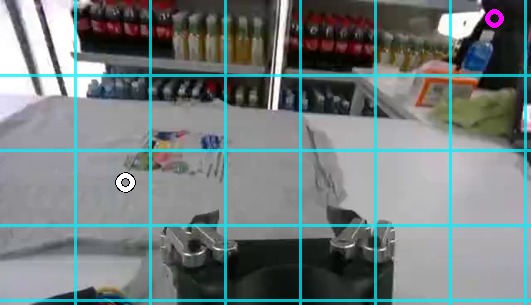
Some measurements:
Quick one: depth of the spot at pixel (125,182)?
33 cm
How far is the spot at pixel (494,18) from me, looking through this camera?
99 cm
